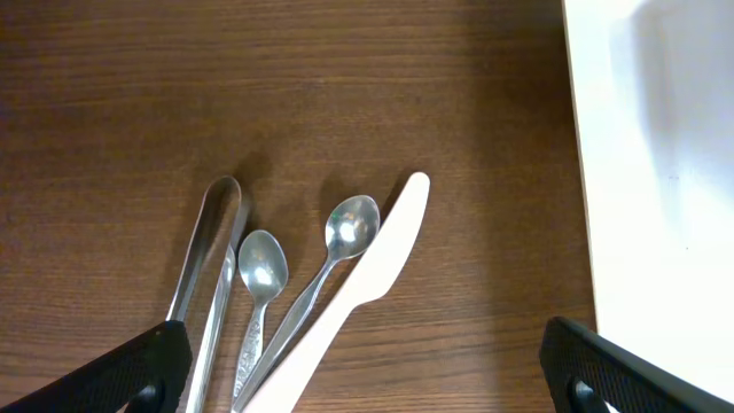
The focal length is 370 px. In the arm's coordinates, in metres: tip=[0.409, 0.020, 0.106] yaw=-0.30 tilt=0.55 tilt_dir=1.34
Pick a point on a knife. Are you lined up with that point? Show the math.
Knife: pixel (373, 275)
Where the gripper would land: (374, 287)
Error right in the picture ≈ -0.001 m
Error up in the picture ≈ 0.006 m
Picture right, in the arm's axes = (cos(yaw), sin(yaw)) = (cos(-0.30), sin(-0.30)) = (0.955, -0.296)
Picture up, in the arm's axes = (-sin(yaw), cos(yaw)) = (0.296, 0.955)
Move = error right * picture right + error up * picture up = -0.001 * (0.955, -0.296) + 0.006 * (0.296, 0.955) = (0.001, 0.006) m
Target = tip + move = (0.409, 0.020) + (0.001, 0.006) = (0.410, 0.026) m
Distance to move = sqrt(0.001^2 + 0.006^2) = 0.006 m
Lined up (within 0.02 m)? 0.006 < 0.02, so yes
